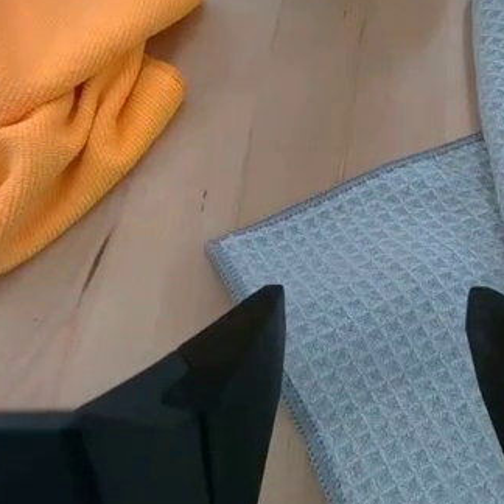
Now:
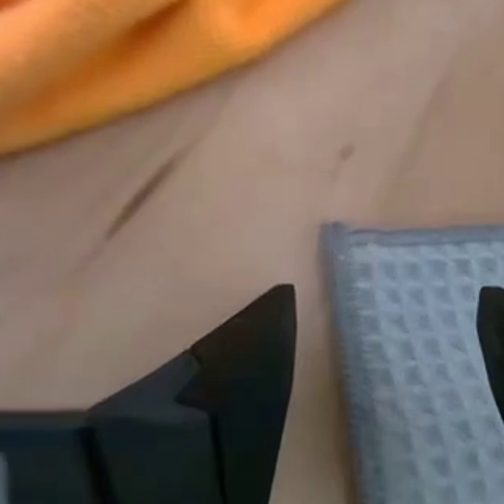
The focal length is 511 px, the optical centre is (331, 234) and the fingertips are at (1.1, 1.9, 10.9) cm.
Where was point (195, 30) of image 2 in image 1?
[95, 164]
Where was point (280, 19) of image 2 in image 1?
[139, 141]
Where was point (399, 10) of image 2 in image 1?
[209, 105]
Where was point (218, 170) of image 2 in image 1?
[135, 232]
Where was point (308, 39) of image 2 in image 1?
[162, 144]
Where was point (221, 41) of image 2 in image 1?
[111, 164]
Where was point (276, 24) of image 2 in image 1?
[138, 144]
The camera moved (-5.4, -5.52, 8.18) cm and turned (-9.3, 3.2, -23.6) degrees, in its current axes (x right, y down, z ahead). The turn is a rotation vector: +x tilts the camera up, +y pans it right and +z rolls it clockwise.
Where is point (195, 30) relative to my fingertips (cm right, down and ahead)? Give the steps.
Same point in image 1: (95, 164)
Lens distortion: small
With the camera's turn undone = (95, 164) rotated by (9.3, -3.2, 23.6) degrees = (116, -28)
Shift in x = 116 - 195 = -79 px
Pixels from centre = 116 - 331 = -215 px
Depth = (focal length × move right - pixels from centre × move ahead) / shift = (511 × (-5.4) - (-215) × 8.18) / (-79) = (-2759.4 - (-1758.7)) / (-79) = -1000.7 / (-79) = 12.7 cm
Right of the camera = (x - centre x) × depth / focal length = (195 - 331) × 12.7 / 511 = -3.4 cm
Down from the camera = (y - centre y) × depth / focal length = (30 - 234) × 12.7 / 511 = -5.1 cm
From the fingertips = (right, down, depth) - fingertips = (-3.4, -5.1, 12.7) - (1.1, 1.9, 10.9) = (-4.5, -7.0, 1.8) cm
Between the fingers? no
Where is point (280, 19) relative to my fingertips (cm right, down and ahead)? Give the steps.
Same point in image 1: (139, 141)
Lens distortion: small
With the camera's turn undone = (139, 141) rotated by (9.3, -3.2, 23.6) degrees = (170, -31)
Shift in x = 170 - 280 = -110 px
Pixels from centre = 170 - 331 = -161 px
Depth = (focal length × move right - pixels from centre × move ahead) / shift = (511 × (-5.4) - (-161) × 8.18) / (-110) = (-2759.4 - (-1316.98)) / (-110) = -1442.42 / (-110) = 13.1 cm
Right of the camera = (x - centre x) × depth / focal length = (280 - 331) × 13.1 / 511 = -1.3 cm
Down from the camera = (y - centre y) × depth / focal length = (19 - 234) × 13.1 / 511 = -5.5 cm
From the fingertips = (right, down, depth) - fingertips = (-1.3, -5.5, 13.1) - (1.1, 1.9, 10.9) = (-2.4, -7.4, 2.2) cm
Between the fingers? no
